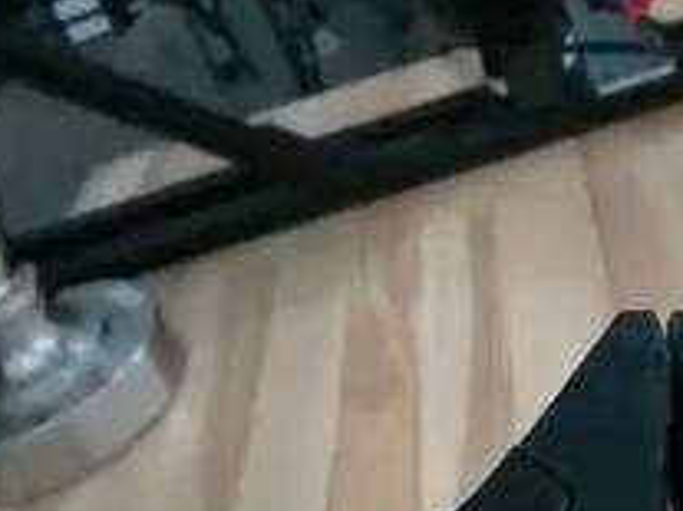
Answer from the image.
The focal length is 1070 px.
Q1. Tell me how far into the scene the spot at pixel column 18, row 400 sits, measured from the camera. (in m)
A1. 0.57 metres

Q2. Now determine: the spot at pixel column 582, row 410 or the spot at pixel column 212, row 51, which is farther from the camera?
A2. The spot at pixel column 212, row 51

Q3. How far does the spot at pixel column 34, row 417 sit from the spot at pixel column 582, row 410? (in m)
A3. 0.51 metres

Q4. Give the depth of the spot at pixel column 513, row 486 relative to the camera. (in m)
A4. 0.07 metres

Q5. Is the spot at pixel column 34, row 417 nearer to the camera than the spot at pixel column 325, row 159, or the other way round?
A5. The spot at pixel column 34, row 417

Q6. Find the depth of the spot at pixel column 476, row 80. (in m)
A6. 0.74 metres

